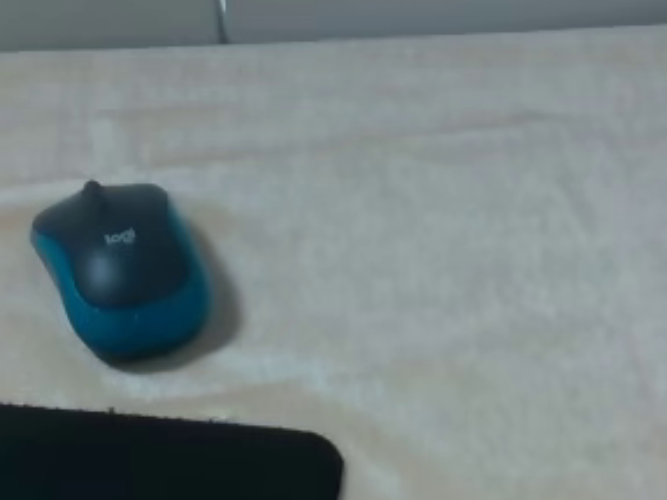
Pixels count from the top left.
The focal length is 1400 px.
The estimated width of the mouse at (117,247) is 0.055 m.
